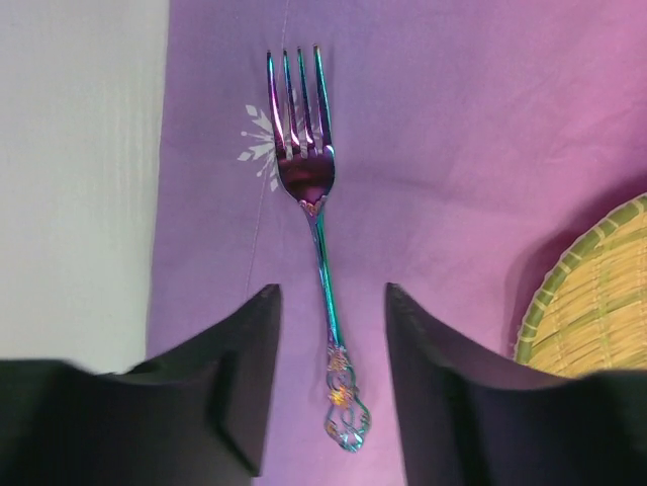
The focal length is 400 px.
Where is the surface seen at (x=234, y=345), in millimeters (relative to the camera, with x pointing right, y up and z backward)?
(-21, -23, -88)

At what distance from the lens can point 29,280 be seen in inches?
7.45

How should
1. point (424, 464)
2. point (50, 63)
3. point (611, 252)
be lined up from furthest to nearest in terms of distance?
point (611, 252), point (50, 63), point (424, 464)

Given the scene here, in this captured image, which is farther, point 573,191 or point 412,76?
point 573,191

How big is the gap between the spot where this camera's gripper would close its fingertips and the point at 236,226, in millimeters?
66

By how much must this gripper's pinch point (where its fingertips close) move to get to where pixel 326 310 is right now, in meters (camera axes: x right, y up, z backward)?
(-0.002, -0.015, -0.056)

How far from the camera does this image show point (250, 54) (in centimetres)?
16.5

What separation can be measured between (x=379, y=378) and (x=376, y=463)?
6.6cm

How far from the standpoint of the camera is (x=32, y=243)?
0.602 feet

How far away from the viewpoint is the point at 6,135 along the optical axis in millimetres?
167

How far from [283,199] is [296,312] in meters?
0.06

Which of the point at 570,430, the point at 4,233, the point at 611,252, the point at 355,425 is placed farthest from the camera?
the point at 355,425

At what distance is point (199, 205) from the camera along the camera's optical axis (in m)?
0.18

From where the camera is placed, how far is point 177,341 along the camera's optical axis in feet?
0.68

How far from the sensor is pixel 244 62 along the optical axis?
166mm

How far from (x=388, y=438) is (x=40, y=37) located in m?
0.27

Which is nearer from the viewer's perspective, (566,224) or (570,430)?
(570,430)

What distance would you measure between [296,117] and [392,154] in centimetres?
4.7

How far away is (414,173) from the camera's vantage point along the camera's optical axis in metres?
0.19

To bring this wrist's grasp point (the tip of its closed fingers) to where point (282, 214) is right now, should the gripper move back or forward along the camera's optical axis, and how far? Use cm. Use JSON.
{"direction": "forward", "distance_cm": 3.9}

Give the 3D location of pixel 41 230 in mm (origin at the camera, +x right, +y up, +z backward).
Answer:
(-133, 6, -182)

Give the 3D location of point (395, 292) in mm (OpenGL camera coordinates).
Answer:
(22, -16, -132)

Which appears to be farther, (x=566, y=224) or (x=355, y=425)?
(x=355, y=425)

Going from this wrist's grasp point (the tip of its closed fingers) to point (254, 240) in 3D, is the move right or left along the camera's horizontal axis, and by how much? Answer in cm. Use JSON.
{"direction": "left", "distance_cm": 3.7}

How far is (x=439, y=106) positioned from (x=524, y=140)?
4.6 cm

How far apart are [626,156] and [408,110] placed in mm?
114

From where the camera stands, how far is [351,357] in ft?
0.72
